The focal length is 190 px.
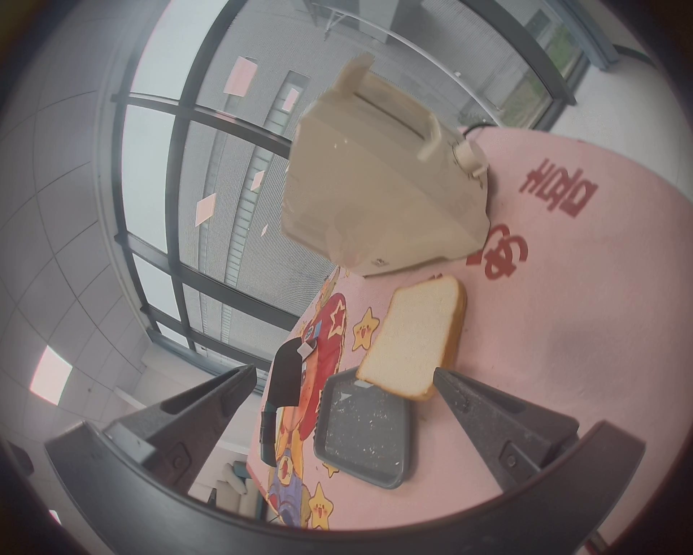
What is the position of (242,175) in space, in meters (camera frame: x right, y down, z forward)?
(-0.680, -0.668, 1.049)

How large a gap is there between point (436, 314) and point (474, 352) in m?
0.036

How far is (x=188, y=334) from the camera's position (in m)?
2.283

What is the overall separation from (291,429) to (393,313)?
0.328m

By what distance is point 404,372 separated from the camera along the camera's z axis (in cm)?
11.2

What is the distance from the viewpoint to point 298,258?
146.1 centimetres

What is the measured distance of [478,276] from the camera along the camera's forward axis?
11.9 centimetres

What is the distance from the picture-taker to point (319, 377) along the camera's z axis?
291 mm

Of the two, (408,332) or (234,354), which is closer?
(408,332)

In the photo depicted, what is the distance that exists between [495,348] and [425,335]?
45mm

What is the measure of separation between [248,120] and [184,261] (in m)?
1.485

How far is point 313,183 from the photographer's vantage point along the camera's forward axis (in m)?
0.130

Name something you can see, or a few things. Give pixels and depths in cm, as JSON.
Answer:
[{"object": "bread", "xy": [417, 337], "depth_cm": 12.4}, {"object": "toaster", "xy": [382, 192], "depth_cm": 11.6}, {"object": "tray", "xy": [365, 428], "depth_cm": 14.3}]

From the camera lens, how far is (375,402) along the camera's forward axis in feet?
0.497

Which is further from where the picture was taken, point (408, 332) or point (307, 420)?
point (307, 420)

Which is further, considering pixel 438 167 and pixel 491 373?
pixel 438 167

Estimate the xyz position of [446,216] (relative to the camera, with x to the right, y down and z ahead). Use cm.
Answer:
(6.7, -4.1, 11.3)

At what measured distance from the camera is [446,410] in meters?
0.094
